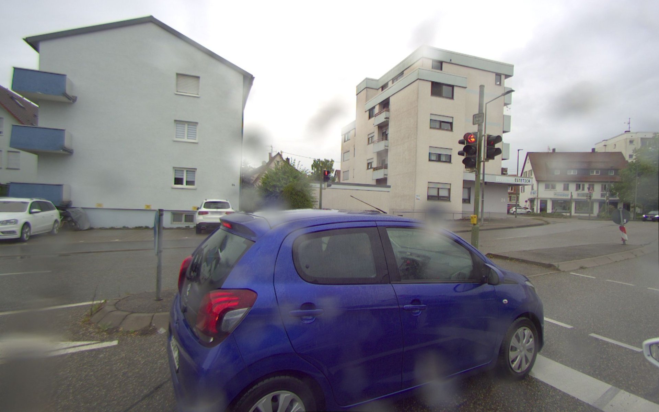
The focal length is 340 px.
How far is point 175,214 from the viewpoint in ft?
64.9

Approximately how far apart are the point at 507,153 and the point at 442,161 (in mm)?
9663

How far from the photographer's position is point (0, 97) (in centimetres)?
2999

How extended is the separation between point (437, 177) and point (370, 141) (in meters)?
10.0

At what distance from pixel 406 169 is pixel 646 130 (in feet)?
221

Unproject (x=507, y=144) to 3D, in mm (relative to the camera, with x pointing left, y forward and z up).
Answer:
(-18164, 34943, 6367)

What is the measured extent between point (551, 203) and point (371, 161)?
1740 inches

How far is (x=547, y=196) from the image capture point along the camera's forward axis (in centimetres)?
6749

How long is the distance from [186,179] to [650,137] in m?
73.8

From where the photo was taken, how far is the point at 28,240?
11.6 metres

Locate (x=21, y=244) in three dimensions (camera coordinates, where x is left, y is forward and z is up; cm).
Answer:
(973, 1057, -108)

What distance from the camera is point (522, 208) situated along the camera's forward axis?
68.1m

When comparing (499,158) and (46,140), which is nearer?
(46,140)

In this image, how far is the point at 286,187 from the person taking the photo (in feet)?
55.1

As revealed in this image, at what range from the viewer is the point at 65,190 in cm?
1759

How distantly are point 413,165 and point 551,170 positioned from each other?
53.9 m

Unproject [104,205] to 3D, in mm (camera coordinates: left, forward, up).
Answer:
(12431, 18435, 166)

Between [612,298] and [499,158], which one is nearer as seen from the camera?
[612,298]

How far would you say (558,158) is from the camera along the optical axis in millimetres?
70156

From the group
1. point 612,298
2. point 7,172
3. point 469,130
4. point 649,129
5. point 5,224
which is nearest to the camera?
point 469,130

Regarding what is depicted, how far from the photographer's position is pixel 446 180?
3039 centimetres

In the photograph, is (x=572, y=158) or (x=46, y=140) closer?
(x=46, y=140)

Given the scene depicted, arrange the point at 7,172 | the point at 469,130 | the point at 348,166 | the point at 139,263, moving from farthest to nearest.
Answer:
the point at 348,166 → the point at 7,172 → the point at 139,263 → the point at 469,130
